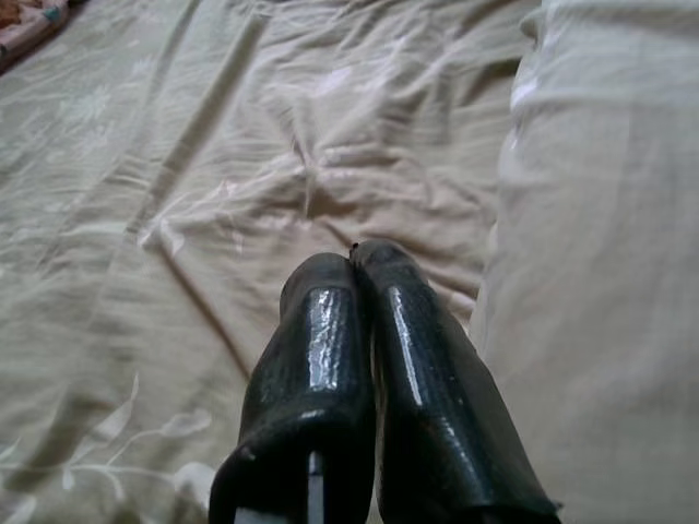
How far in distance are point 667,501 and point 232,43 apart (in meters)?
0.676

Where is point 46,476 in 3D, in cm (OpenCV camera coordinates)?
(-20.0, 14.5, 29.1)

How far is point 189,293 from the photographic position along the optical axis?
35.4 centimetres

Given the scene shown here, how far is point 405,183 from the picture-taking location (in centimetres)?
36.1

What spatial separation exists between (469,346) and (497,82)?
398 millimetres

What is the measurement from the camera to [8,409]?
0.337 metres

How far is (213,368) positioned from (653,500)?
0.852ft

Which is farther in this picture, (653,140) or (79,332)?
(79,332)

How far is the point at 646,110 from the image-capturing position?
0.597 ft

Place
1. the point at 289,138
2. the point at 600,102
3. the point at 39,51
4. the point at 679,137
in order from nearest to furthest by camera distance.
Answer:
the point at 679,137
the point at 600,102
the point at 289,138
the point at 39,51

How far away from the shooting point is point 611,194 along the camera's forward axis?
16.5 centimetres

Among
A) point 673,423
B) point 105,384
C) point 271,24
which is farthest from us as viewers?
point 271,24

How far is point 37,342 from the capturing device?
0.372 metres

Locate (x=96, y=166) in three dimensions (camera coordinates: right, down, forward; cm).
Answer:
(-30.6, -11.2, 53.3)

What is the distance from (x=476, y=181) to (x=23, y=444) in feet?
1.260

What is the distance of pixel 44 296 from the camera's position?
0.408 meters

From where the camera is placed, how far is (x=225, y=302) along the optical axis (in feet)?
1.106

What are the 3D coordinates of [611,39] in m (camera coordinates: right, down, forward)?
(0.136, -0.112, 0.222)

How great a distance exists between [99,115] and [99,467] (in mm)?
515

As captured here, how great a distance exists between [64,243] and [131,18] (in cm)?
59.2

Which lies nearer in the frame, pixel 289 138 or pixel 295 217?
pixel 295 217

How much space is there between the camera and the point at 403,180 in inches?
14.33

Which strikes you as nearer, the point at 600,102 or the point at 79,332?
the point at 600,102
